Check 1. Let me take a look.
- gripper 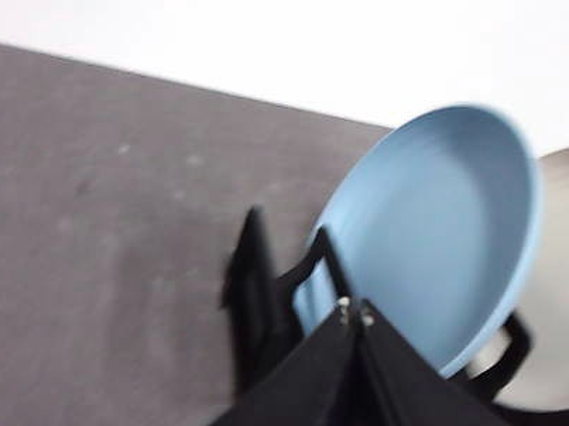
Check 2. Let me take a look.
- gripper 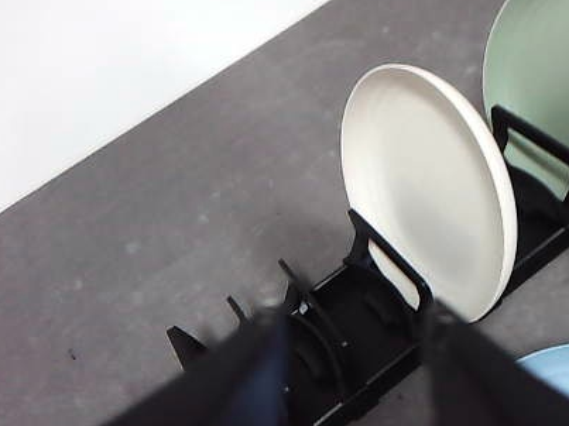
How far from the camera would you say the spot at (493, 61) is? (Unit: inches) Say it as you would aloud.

twenty-one inches

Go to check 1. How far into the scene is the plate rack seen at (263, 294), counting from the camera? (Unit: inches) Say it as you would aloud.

fourteen inches

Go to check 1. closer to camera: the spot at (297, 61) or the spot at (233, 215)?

the spot at (233, 215)

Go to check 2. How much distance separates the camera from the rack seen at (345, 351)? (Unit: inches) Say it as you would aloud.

twenty inches

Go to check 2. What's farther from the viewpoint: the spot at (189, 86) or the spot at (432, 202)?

the spot at (189, 86)

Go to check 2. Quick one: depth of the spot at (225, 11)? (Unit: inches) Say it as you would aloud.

thirty-two inches

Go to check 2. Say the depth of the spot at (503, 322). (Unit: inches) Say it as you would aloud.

nineteen inches

